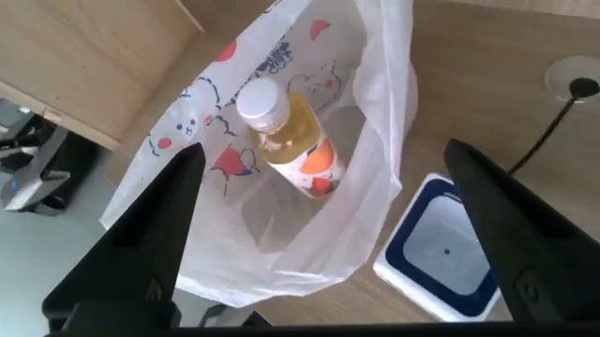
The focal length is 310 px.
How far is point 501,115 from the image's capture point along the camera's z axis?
1.132 ft

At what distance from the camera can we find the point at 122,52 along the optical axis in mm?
524

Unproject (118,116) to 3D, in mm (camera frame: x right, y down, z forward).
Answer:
(-338, -97, 569)

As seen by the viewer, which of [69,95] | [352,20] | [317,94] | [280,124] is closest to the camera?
[280,124]

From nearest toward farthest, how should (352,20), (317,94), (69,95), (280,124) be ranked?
(280,124)
(352,20)
(317,94)
(69,95)

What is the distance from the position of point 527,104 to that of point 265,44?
0.973 feet

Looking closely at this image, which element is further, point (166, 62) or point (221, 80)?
point (166, 62)

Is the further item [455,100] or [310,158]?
[455,100]

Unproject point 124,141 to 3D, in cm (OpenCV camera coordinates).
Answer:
(-32.5, -4.9, 56.5)

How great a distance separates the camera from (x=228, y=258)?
0.285 m

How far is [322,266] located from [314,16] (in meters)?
0.220

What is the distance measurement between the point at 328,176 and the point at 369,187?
0.046 meters

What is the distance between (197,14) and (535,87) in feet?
1.783

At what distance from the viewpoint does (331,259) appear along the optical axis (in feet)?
0.849

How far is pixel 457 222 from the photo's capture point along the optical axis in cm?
25.5

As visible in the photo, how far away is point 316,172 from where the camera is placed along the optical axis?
0.304 meters

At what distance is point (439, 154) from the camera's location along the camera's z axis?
351 mm

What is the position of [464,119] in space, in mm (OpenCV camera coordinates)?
(194, -58, 358)

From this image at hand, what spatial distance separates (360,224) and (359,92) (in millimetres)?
139

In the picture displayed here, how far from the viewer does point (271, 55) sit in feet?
0.890

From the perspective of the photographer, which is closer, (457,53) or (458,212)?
(458,212)

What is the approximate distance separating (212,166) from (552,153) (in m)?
0.370

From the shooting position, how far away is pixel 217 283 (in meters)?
0.254
